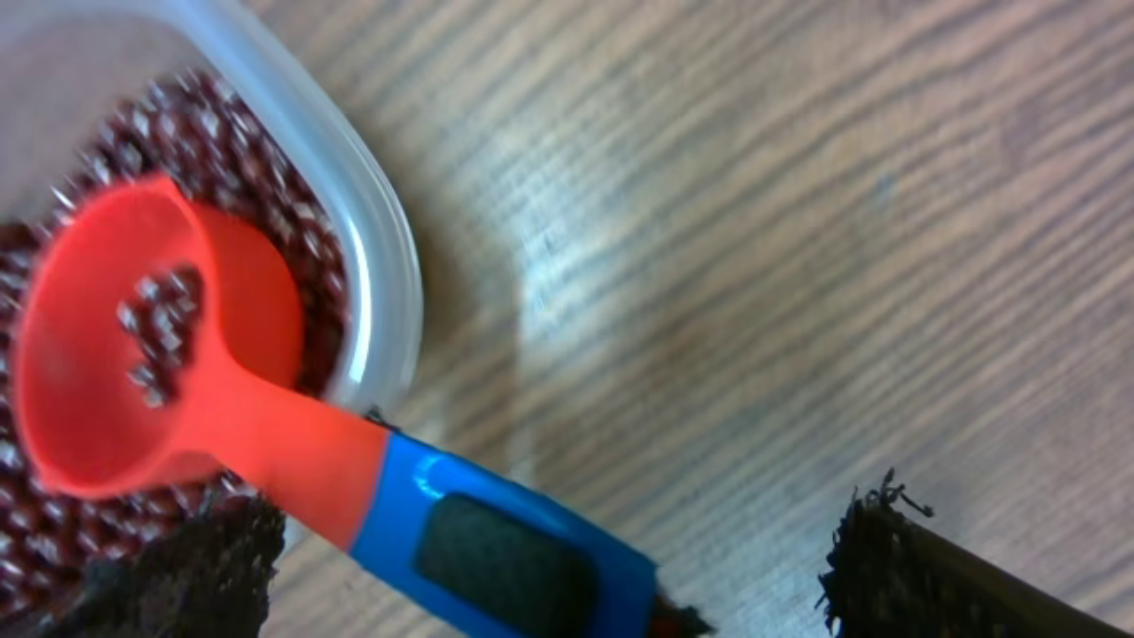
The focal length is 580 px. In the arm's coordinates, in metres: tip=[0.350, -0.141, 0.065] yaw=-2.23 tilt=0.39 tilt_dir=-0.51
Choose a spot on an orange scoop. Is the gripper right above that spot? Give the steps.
Orange scoop: at (112, 445)
Going straight down, the gripper lands at: (560, 527)
Offset right in the image ≈ -0.107 m
Offset up in the image ≈ 0.003 m
Image right, in the arm's axes = (cos(yaw), sin(yaw)) = (cos(-2.23), sin(-2.23)) = (-0.612, -0.790)
Image up, in the arm's axes = (-sin(yaw), cos(yaw)) = (0.790, -0.612)
Move = offset right × image right + offset up × image up = -0.107 × (-0.612, -0.790) + 0.003 × (0.790, -0.612) = (0.068, 0.083) m
Target = tip + move = (0.350, -0.141) + (0.068, 0.083) = (0.418, -0.058) m
Distance to move = √(0.068² + 0.083²) = 0.107 m
Lined up (within 0.02 m)? 0.107 ≥ 0.02, so no
